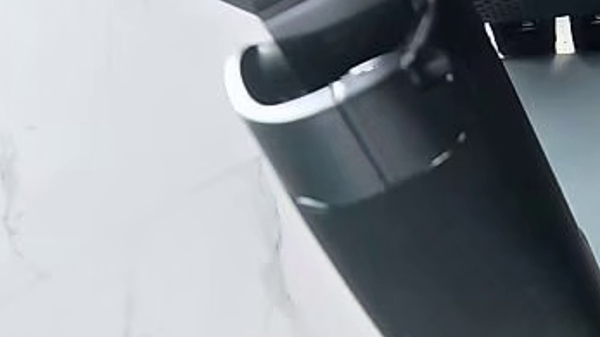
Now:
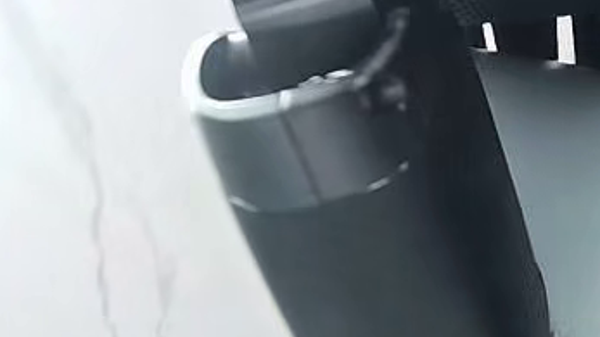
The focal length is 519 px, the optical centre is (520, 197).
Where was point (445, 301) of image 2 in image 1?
moved
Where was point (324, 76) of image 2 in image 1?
moved
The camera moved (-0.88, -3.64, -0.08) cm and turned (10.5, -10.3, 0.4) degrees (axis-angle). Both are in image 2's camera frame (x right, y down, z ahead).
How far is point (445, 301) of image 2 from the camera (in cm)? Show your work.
Match in image 1: it moved, so can't triangulate
Depth by eye: about 6.6 cm
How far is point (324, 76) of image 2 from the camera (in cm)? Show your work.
Match in image 1: it moved, so can't triangulate
Depth by eye: about 5.7 cm
